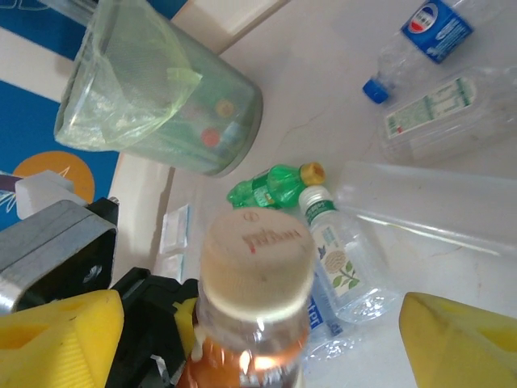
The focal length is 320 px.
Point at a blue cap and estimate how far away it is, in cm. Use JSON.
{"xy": [374, 89], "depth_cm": 36.7}
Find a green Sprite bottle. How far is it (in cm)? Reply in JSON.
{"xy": [275, 189], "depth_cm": 41.7}
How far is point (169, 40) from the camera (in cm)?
44.7
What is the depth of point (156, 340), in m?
0.173
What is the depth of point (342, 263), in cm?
30.4
